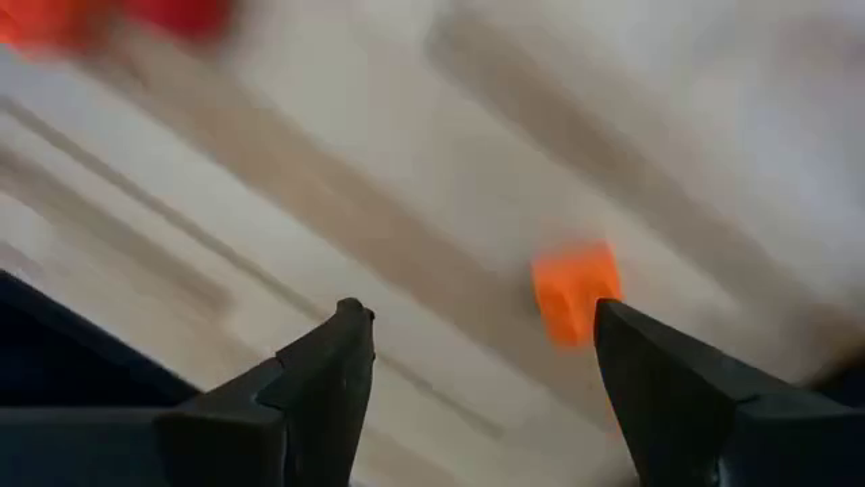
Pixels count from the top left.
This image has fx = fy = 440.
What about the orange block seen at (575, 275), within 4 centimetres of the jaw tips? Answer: nope
